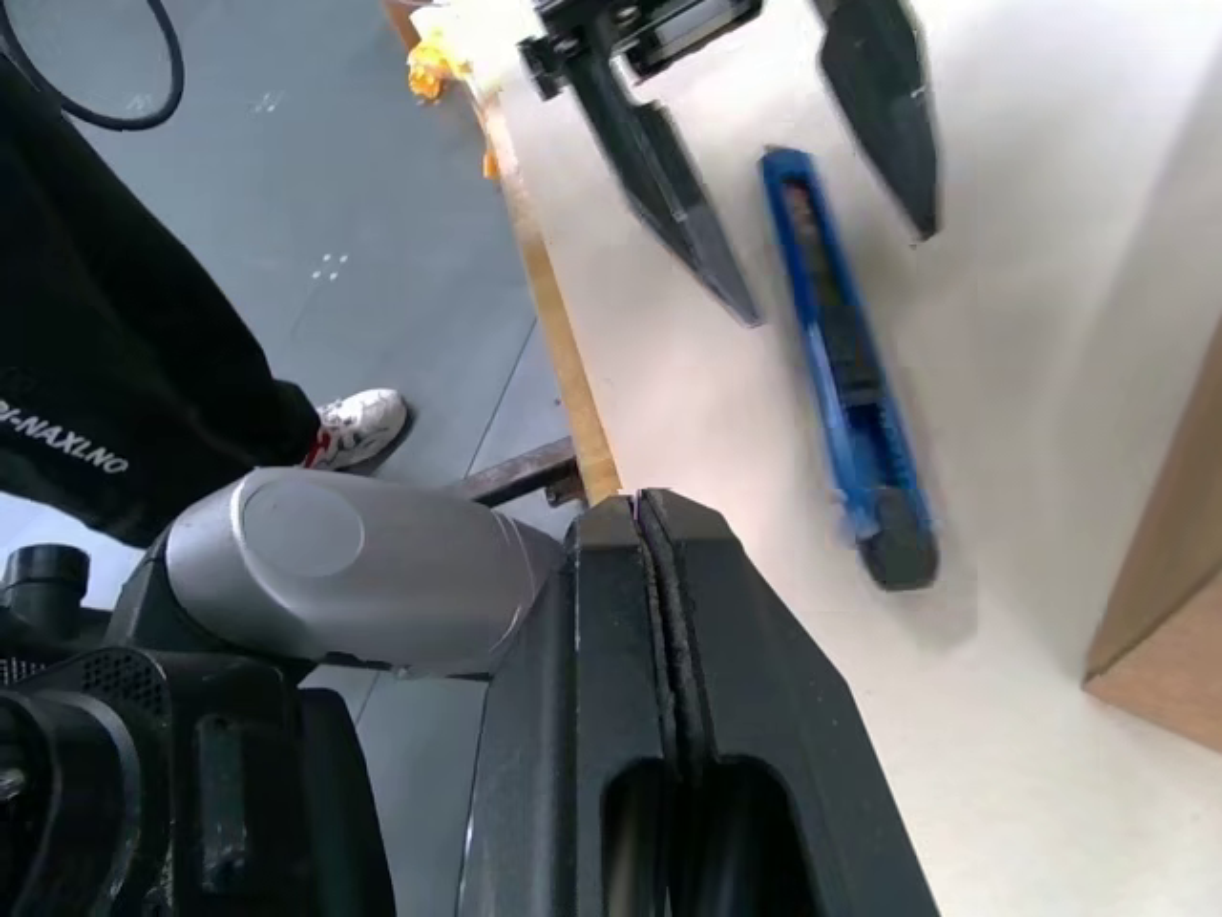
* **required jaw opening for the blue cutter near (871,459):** 0.014 meters
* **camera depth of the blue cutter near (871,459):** 0.147 meters
